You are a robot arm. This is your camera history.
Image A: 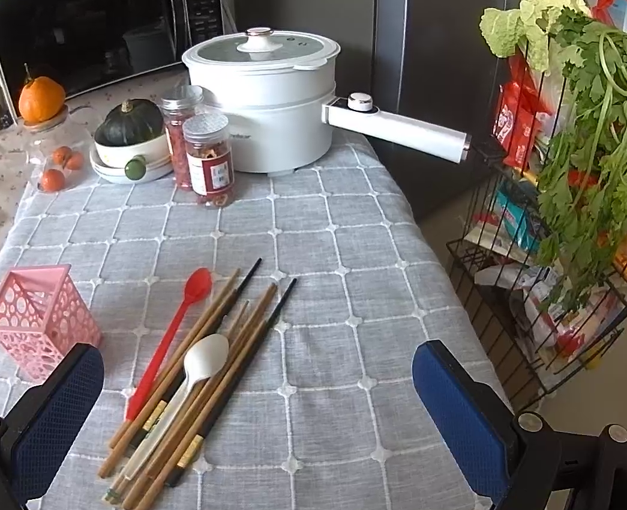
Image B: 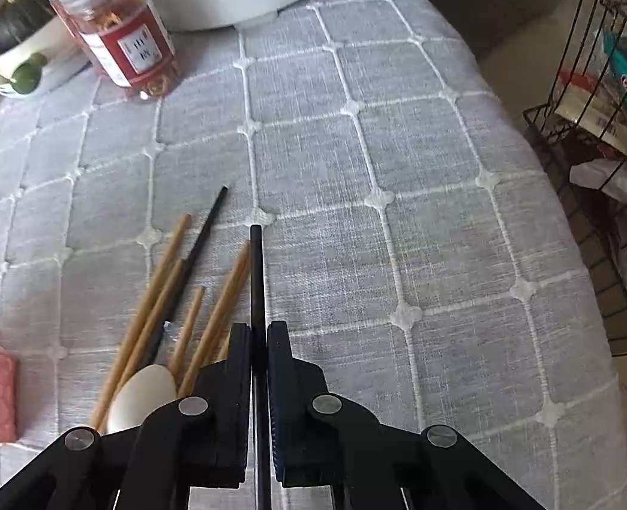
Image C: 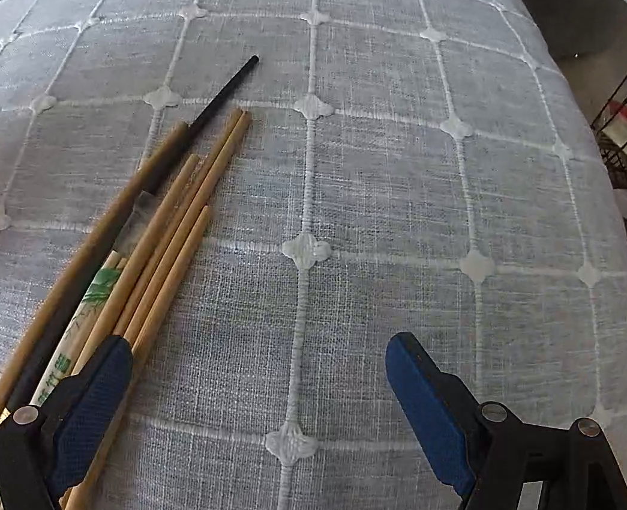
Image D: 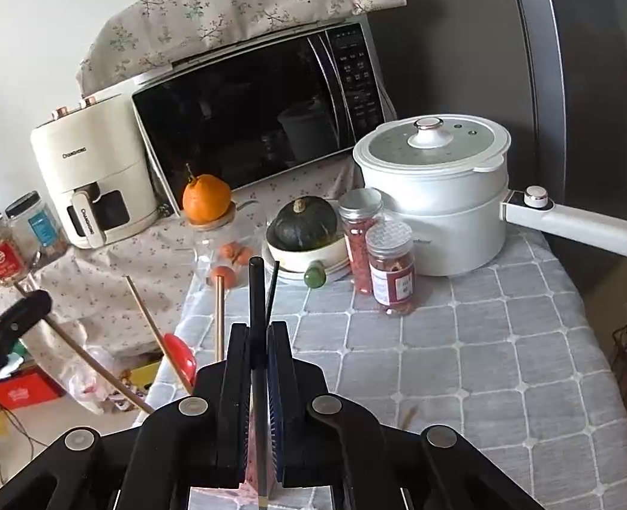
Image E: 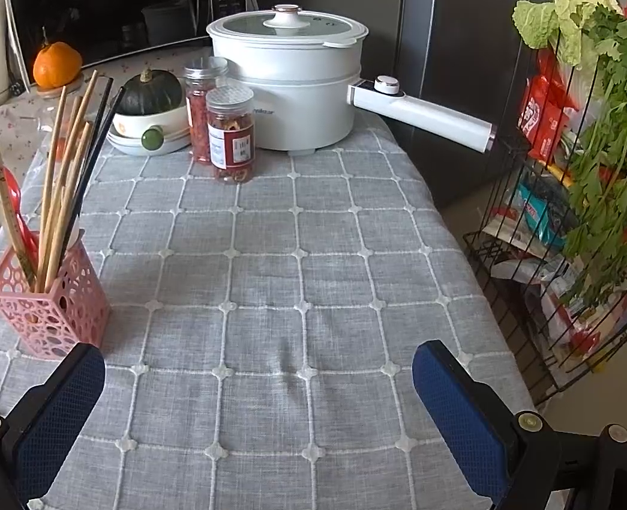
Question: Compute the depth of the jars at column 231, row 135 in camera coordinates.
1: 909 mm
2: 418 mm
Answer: 2

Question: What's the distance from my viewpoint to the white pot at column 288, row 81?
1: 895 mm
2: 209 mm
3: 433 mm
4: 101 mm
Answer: 3

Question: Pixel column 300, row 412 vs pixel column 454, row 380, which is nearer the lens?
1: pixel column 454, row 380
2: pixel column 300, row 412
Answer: 1

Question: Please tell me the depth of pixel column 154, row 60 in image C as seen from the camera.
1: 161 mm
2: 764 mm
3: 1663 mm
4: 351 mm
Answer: 1

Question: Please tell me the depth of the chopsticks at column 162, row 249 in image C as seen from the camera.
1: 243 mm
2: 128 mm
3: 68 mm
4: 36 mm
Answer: 2

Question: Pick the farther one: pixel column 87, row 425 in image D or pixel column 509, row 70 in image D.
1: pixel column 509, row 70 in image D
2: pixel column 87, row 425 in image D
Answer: 2

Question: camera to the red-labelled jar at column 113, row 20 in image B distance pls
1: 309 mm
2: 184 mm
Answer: 2

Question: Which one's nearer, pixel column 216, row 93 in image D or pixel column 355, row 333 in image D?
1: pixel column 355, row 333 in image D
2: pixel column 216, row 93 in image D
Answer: 1

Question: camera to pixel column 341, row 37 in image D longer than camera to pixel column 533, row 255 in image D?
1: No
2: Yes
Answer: 2

